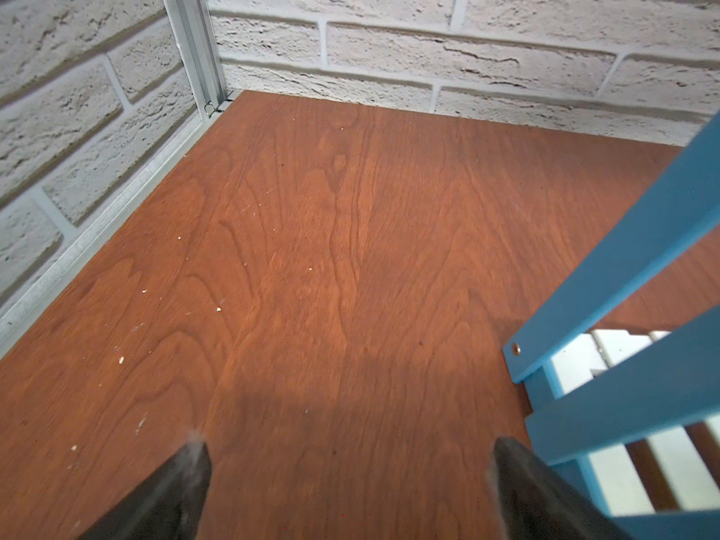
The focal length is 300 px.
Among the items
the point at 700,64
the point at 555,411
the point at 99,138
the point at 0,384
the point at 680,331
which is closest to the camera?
the point at 680,331

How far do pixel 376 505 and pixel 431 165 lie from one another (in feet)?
0.879

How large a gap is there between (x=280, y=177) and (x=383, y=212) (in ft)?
0.335

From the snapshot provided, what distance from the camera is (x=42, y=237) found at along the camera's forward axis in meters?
0.240

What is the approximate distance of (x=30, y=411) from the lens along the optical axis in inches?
5.93

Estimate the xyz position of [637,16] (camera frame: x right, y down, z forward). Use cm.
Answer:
(27.3, -23.4, 31.3)

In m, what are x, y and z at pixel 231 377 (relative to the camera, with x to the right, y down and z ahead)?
(-0.072, 0.056, 0.166)

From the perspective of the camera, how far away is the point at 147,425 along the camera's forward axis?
0.489ft

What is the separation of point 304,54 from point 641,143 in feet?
1.312

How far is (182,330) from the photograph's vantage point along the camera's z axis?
182mm

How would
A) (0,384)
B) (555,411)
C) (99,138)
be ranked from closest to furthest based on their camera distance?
(555,411) < (0,384) < (99,138)

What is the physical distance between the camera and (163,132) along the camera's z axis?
35.4 centimetres

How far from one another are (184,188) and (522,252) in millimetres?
287

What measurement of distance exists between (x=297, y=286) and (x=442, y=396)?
0.366ft

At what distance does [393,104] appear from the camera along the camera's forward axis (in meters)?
0.400

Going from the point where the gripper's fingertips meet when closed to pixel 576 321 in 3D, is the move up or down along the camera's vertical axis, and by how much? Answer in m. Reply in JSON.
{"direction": "up", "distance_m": 0.033}

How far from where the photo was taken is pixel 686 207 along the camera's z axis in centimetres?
8.9

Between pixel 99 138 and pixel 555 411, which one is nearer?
pixel 555 411

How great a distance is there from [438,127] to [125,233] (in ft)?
1.056

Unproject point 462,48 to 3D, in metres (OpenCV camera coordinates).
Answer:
(0.114, -0.231, 0.347)

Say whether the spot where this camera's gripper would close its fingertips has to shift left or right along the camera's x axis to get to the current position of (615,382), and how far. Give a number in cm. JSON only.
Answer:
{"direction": "right", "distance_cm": 9.1}

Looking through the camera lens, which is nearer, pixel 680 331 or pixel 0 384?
pixel 680 331

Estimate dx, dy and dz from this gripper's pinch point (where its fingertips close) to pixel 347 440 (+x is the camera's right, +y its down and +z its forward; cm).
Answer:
(-0.4, 2.7, 5.5)

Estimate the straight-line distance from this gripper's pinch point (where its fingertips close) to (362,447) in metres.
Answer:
0.061

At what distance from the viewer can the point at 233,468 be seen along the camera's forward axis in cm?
13.9

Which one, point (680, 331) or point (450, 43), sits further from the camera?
point (450, 43)

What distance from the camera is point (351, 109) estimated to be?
0.368 m
